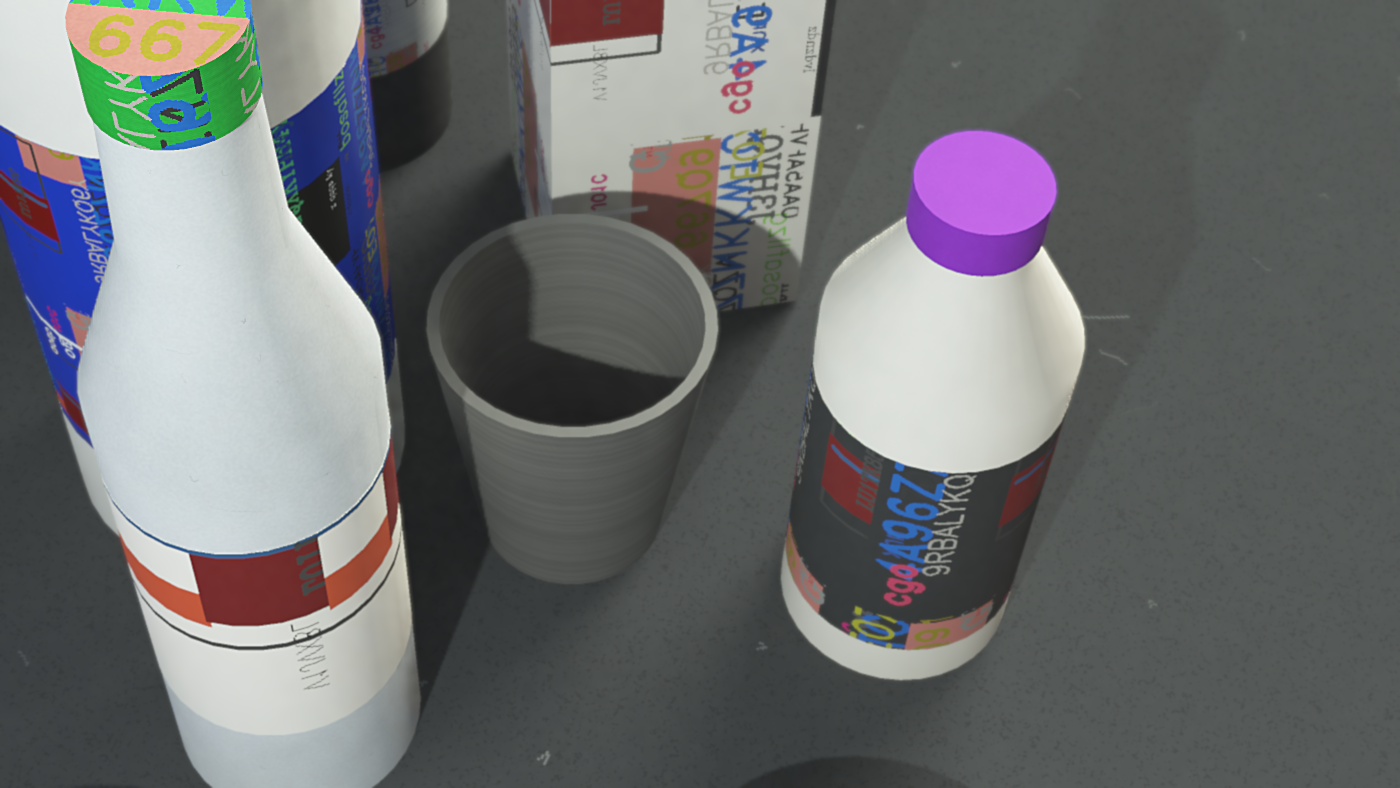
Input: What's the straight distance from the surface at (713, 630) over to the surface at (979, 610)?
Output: 71 mm.
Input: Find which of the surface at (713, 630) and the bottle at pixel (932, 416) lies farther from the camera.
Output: The surface at (713, 630).
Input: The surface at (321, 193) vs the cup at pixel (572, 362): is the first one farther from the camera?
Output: No.
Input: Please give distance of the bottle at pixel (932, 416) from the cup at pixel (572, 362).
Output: 135 mm.
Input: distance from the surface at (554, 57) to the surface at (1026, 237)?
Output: 145 mm.
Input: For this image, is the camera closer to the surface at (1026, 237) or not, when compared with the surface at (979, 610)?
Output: Yes.
